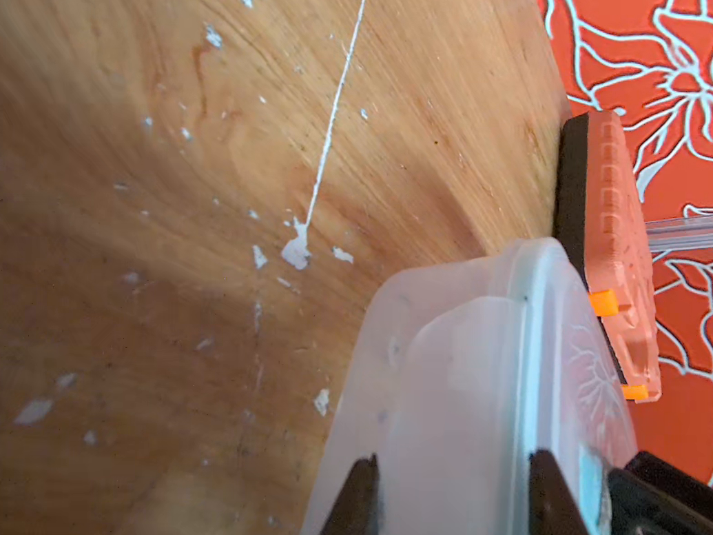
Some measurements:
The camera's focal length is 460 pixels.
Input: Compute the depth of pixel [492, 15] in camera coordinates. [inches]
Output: It's 11.6 inches away.
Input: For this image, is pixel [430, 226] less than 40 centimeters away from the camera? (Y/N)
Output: Y
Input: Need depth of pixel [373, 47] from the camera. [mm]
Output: Pixel [373, 47] sits about 180 millimeters away.
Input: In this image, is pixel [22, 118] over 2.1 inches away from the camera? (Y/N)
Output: Y
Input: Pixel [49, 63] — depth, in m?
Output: Looks like 0.096 meters.
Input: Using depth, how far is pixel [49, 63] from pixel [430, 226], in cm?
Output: It comes to 14.5 centimeters.
